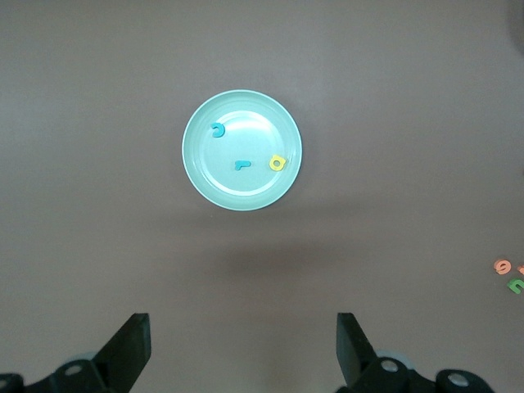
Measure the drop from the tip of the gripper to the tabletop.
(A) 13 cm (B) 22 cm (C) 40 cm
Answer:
(C)
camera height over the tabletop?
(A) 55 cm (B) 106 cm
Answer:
(A)
